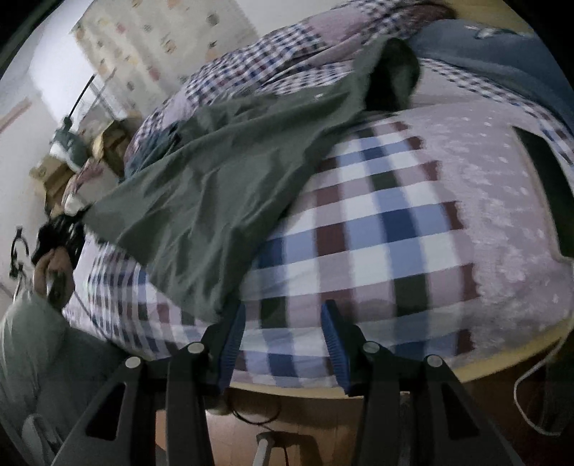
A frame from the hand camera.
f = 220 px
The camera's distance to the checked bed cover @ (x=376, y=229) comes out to 144 millimetres.
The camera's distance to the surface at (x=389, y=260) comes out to 131 millimetres.
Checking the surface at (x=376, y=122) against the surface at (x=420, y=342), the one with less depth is the surface at (x=420, y=342).
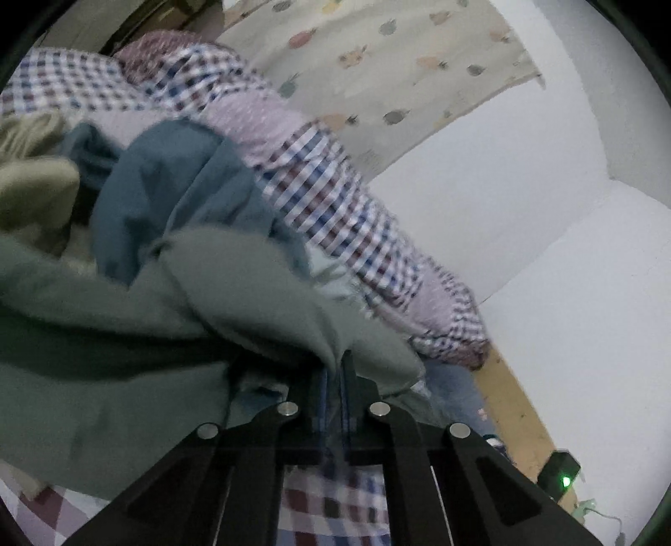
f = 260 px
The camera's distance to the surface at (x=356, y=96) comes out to 907 millimetres.
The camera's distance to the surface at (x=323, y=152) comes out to 655 millimetres.
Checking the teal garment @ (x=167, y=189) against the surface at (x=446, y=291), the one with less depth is the teal garment @ (x=167, y=189).
